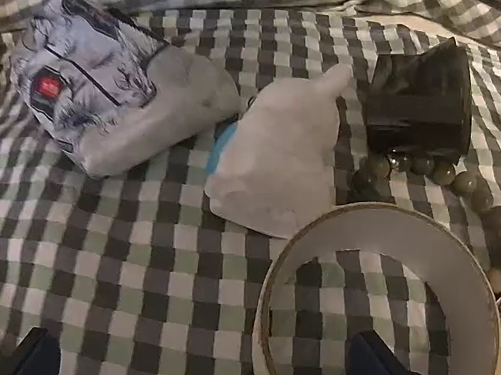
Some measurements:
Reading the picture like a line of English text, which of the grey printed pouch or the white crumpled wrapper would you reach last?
the white crumpled wrapper
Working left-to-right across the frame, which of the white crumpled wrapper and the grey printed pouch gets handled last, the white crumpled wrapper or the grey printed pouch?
the white crumpled wrapper
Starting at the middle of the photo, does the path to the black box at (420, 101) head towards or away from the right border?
towards
